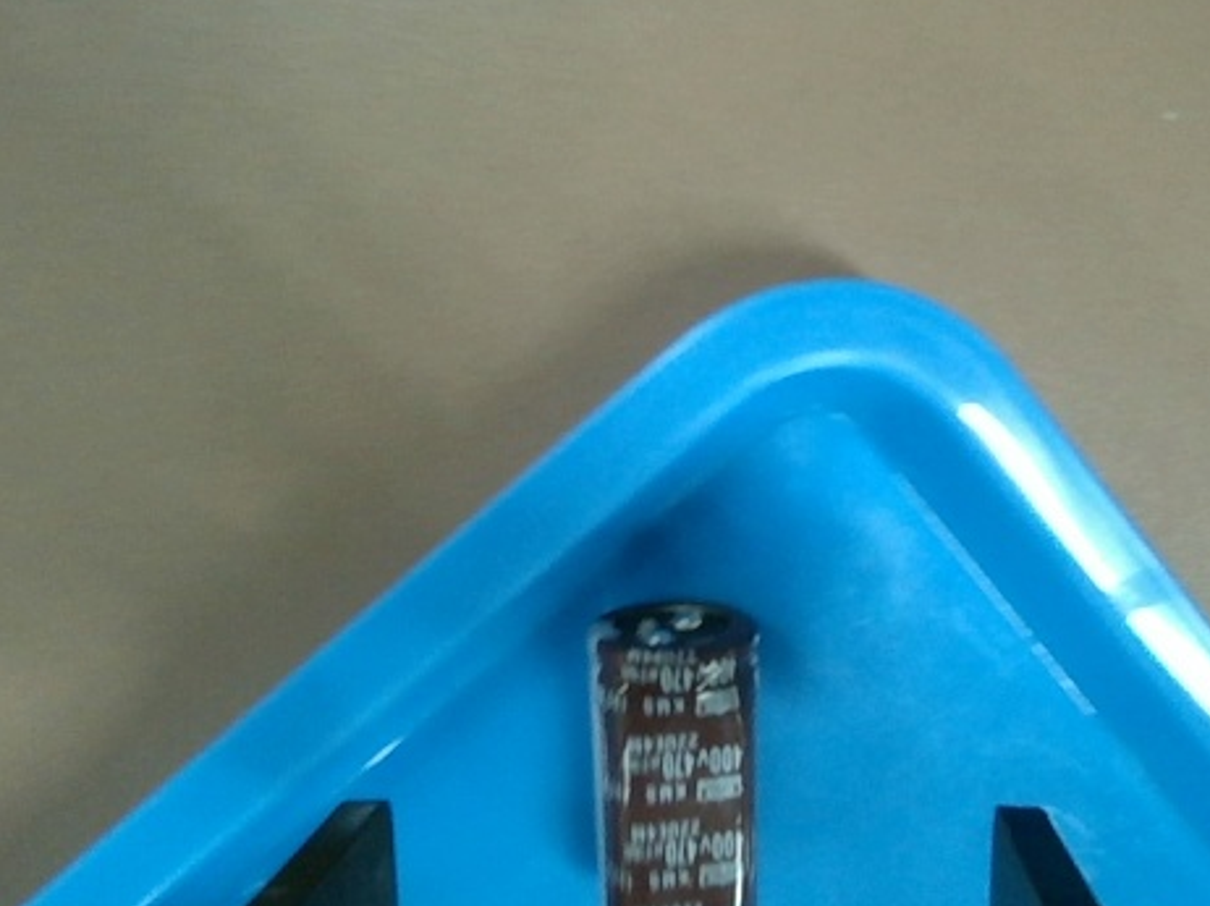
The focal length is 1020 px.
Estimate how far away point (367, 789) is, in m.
0.194
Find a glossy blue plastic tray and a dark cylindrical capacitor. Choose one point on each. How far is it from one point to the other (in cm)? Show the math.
Glossy blue plastic tray: pixel (1143, 621), depth ≈ 17.0 cm
Dark cylindrical capacitor: pixel (679, 784), depth ≈ 16.9 cm
Gap in the image plane ≈ 8.2 cm
Depth gap = 17.0 - 16.9 = 0.1 cm
Total distance = sqrt(gap in the image plane^2 + depth gap^2) = sqrt(8.2^2 + 0.1^2) = 8.2 cm
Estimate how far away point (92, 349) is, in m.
0.178
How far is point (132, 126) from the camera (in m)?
0.172
